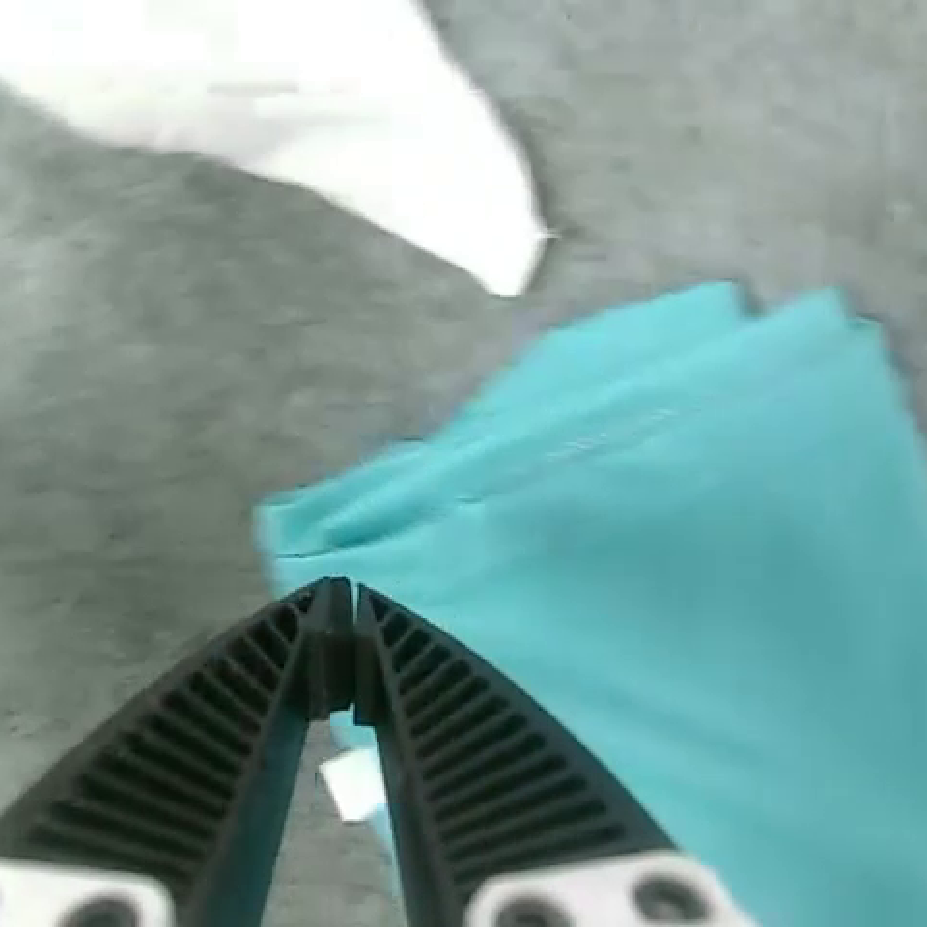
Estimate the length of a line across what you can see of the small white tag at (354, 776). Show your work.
Actual size ~ 1.6 cm
Endpoints: (344, 754), (371, 814)
Size in the image = sqrt((371 - 344)**2 + (814 - 754)**2) = 66 px
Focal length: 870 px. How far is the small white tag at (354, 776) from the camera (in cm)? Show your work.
Distance from the camera = focal length * actual size / size in the image = 870 * 1.6 / 66 = 21.1 cm
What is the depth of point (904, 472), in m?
0.21
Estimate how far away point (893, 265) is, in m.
0.21
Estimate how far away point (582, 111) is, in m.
0.20
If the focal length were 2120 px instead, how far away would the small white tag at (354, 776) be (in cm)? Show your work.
Distance from the camera = focal length * actual size / size in the image = 2120 * 1.6 / 66 = 51.4 cm
